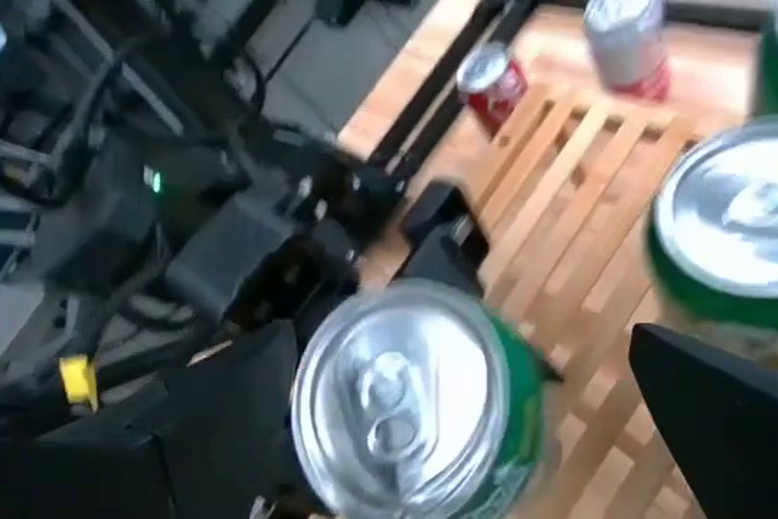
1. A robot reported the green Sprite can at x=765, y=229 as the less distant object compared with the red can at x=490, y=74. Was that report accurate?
Yes.
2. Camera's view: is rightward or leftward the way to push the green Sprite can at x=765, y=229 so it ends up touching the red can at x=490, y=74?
Leftward.
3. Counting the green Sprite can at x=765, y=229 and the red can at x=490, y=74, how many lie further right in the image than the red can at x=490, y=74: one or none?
One.
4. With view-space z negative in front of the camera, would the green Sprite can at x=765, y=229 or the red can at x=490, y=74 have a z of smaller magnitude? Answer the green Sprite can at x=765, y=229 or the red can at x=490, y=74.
The green Sprite can.
